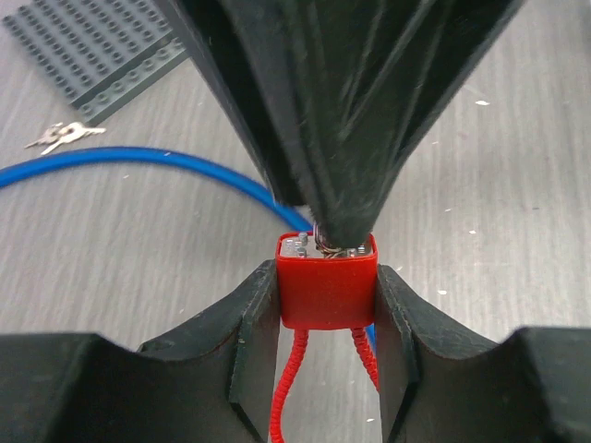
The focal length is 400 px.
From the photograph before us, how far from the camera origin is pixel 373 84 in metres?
0.082

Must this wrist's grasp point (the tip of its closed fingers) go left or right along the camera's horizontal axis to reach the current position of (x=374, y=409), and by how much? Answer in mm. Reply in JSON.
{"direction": "right", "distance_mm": 39}

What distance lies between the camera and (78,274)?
0.312m

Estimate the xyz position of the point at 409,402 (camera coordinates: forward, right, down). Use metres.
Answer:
(0.074, 0.022, 0.035)

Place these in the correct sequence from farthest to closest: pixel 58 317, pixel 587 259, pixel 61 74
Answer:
1. pixel 61 74
2. pixel 58 317
3. pixel 587 259

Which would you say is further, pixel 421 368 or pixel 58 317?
pixel 58 317

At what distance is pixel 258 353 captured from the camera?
99mm

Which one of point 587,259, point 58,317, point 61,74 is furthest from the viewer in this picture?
point 61,74

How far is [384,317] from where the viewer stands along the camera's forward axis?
0.105 metres

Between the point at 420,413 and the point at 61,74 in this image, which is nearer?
the point at 420,413

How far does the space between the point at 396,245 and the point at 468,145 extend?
0.329 feet

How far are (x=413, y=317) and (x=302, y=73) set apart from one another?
58 mm

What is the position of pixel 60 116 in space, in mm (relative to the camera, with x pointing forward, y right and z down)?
(367, -204, -92)

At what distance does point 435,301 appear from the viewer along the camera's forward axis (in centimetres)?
26.4

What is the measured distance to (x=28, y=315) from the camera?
0.307 meters

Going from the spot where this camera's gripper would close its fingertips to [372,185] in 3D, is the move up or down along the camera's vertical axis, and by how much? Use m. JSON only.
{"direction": "up", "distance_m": 0.028}

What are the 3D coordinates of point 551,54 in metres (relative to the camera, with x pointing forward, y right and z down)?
(0.315, 0.216, -0.141)

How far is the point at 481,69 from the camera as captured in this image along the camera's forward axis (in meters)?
0.319

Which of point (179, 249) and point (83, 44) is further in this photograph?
point (83, 44)

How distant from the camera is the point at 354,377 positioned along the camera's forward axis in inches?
10.07

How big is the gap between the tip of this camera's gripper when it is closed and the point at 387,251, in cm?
14.3

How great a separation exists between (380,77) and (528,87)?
0.969ft

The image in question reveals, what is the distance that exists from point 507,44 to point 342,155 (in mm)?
322

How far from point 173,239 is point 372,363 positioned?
20.4 centimetres

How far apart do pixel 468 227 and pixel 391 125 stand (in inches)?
8.41

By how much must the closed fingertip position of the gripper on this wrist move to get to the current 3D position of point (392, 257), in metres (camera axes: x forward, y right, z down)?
(0.130, 0.059, 0.007)

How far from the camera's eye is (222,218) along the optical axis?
310 millimetres
